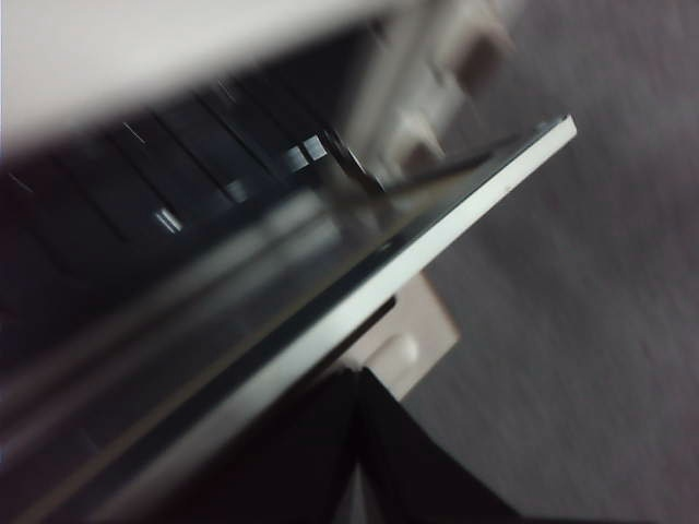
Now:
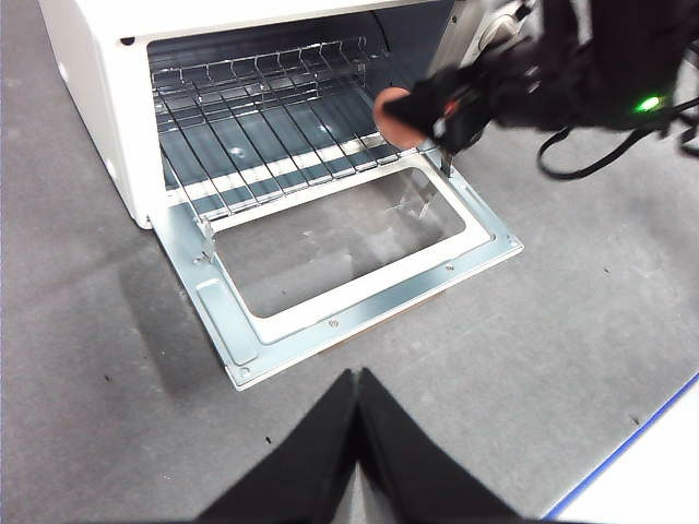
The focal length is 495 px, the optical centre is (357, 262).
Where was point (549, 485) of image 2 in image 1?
out of view
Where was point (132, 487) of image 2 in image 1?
out of view
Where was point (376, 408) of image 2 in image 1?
on the gripper
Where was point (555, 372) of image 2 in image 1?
out of view
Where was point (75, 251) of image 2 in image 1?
out of view
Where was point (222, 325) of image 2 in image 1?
out of view
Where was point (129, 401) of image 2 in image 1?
out of view
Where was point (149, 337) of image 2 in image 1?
out of view
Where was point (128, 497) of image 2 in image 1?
out of view
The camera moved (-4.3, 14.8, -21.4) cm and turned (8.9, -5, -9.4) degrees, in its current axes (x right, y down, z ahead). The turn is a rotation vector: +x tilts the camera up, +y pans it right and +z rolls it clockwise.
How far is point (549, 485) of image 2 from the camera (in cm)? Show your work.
Same point in image 1: out of view, so can't triangulate
Depth ≈ 39.2 cm
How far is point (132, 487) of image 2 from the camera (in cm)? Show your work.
Same point in image 1: out of view, so can't triangulate
Depth ≈ 32.5 cm
